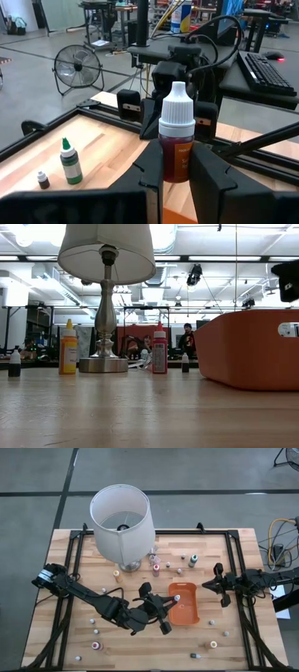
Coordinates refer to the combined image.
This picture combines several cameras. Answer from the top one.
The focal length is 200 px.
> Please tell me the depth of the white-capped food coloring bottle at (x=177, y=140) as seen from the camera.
It's about 3.6 inches away.
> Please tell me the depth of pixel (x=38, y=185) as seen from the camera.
It's about 18.0 inches away.
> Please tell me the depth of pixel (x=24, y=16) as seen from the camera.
It's about 200.3 inches away.
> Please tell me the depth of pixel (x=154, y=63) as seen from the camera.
It's about 33.4 inches away.
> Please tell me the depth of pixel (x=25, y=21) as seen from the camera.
It's about 202.3 inches away.
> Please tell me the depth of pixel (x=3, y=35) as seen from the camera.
It's about 199.3 inches away.
